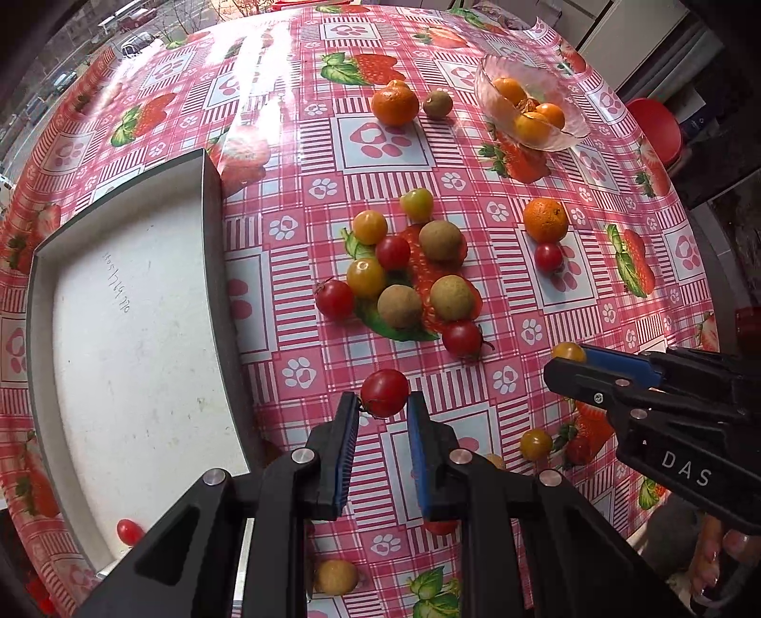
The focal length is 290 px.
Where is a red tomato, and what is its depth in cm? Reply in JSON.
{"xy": [384, 392], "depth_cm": 11.4}
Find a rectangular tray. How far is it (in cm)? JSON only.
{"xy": [212, 228], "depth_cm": 14.6}
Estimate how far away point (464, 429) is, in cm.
16.9
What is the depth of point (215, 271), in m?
0.143
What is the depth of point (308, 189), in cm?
18.2
